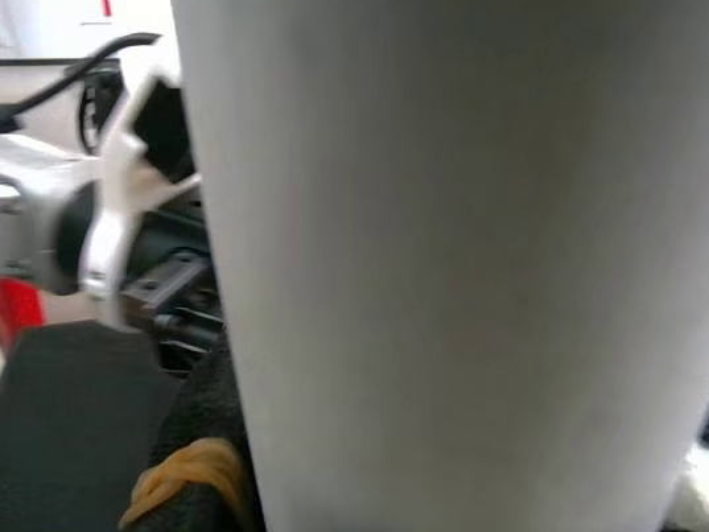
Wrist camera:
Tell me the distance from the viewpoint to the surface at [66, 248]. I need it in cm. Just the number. 20.0
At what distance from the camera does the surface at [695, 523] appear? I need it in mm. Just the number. 67
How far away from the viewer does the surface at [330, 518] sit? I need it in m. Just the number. 0.064
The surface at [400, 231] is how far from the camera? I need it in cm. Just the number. 4.7
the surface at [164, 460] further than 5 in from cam No
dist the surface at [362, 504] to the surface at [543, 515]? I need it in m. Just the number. 0.021
